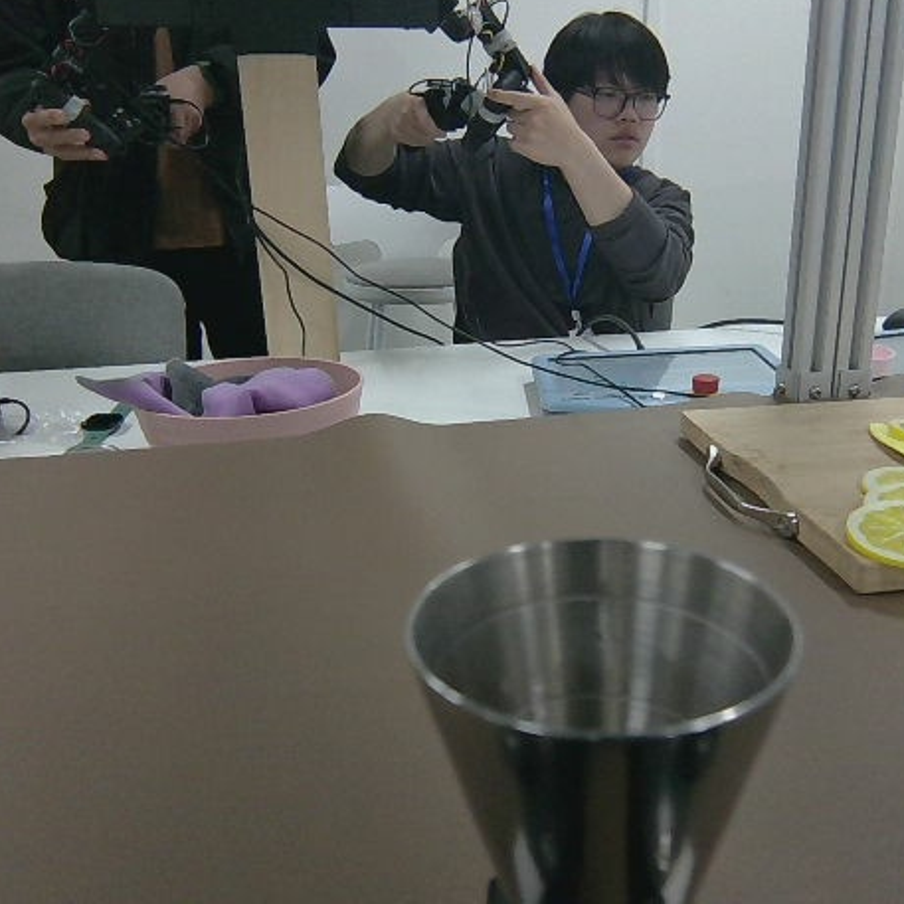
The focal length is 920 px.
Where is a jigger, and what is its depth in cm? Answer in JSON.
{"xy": [606, 677], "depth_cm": 17.6}
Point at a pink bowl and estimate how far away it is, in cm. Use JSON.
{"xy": [167, 430], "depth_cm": 72.2}
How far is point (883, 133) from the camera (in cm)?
64.6
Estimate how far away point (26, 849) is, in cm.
28.3
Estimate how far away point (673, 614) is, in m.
0.17
